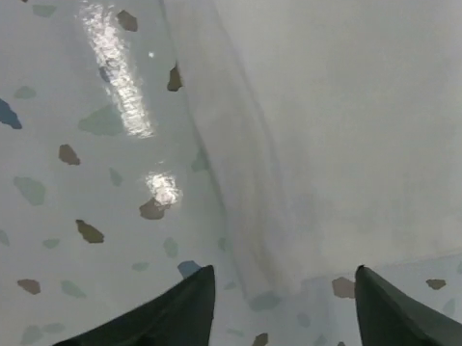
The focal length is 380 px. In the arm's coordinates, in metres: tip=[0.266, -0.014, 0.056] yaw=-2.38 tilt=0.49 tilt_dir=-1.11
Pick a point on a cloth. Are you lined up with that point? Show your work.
Cloth: pixel (381, 128)
Spot straight below the gripper: (269, 225)
Gap right in the image ≈ 0.055 m
Gap up in the image ≈ 0.049 m
Image right, in the arm's axes = (cos(yaw), sin(yaw)) = (cos(-2.38), sin(-2.38)) = (-0.724, -0.690)
Image up, in the arm's axes = (-sin(yaw), cos(yaw)) = (0.690, -0.724)
Move = gap right × image right + gap up × image up = 0.055 × (-0.724, -0.690) + 0.049 × (0.690, -0.724) = (-0.006, -0.073) m
Goal = tip + move = (0.266, -0.014) + (-0.006, -0.073) = (0.260, -0.087) m
Length of the move = √((-0.006)² + (-0.073)²) = 0.073 m
Lined up (within 0.02 m)? 0.073 ≥ 0.02, so no
